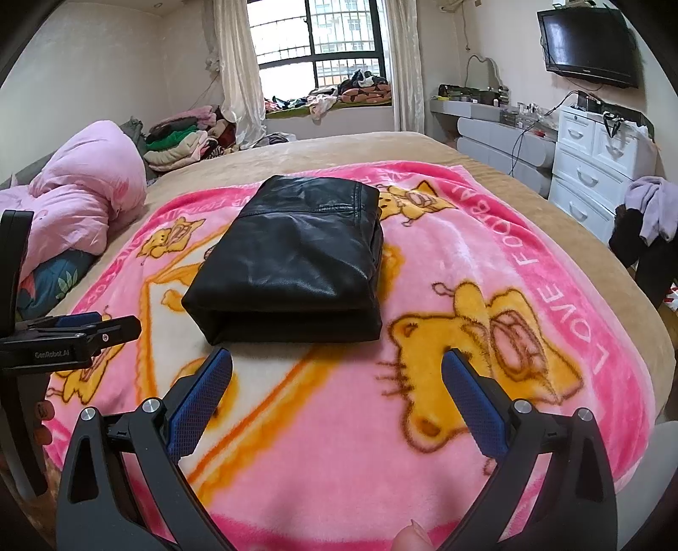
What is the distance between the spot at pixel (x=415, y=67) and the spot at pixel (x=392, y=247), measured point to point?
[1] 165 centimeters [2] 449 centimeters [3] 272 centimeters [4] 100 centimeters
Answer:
[3]
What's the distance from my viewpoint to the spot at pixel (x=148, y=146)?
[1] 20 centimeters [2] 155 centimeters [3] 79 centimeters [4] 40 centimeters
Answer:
[2]
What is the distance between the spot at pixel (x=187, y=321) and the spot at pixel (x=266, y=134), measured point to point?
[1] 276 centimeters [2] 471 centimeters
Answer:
[1]
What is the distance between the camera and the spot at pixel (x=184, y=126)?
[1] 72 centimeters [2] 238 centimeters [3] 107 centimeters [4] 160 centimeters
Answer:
[4]
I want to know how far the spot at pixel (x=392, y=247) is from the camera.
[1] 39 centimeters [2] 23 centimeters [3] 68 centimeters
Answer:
[1]
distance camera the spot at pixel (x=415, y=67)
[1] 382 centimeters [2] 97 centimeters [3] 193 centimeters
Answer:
[3]
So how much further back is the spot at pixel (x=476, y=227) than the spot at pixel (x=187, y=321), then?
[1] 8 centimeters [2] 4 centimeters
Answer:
[1]
